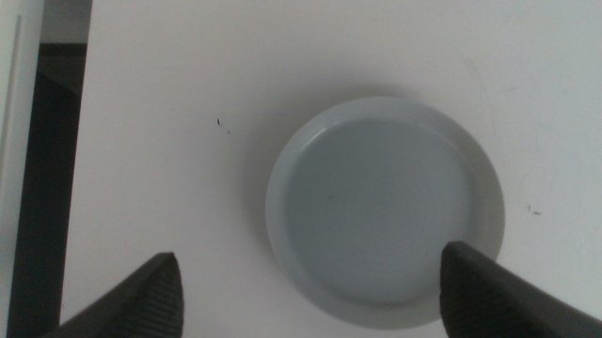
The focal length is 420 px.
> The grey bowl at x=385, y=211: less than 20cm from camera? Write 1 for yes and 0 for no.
0
